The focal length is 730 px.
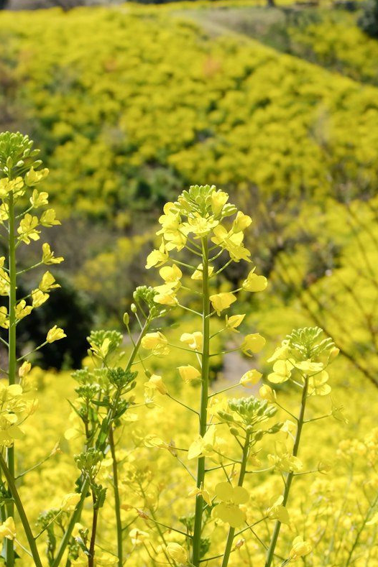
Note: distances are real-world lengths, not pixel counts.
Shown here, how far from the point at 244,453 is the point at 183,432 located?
5.89 meters

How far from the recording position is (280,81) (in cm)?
2083

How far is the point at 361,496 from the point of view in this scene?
362 centimetres

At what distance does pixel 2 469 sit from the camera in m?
1.29

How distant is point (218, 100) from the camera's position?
65.8 ft

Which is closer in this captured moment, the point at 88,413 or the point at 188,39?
the point at 88,413

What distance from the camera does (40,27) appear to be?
2303 cm

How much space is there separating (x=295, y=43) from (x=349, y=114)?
6055 mm

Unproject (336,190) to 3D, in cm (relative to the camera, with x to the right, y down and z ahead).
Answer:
(163, -103, 794)

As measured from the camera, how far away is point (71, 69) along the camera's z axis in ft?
68.1

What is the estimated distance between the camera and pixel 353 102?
20045 millimetres

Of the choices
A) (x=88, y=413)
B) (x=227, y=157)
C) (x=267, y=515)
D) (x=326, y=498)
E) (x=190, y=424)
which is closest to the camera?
(x=267, y=515)

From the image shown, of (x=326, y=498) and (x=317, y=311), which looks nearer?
(x=326, y=498)

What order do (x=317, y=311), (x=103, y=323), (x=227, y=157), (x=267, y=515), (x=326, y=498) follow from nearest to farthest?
(x=267, y=515) → (x=326, y=498) → (x=317, y=311) → (x=103, y=323) → (x=227, y=157)

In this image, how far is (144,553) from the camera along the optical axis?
2520 millimetres

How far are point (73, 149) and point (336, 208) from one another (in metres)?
6.72

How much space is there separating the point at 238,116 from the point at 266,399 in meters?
18.8

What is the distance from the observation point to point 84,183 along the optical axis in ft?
56.5

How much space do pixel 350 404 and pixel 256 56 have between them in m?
16.9

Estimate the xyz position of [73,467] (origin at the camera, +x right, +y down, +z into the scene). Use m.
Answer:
(-0.46, 0.74, 3.14)

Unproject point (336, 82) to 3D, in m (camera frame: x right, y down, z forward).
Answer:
(4.38, -5.97, 20.97)

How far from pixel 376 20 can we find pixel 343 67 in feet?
9.91
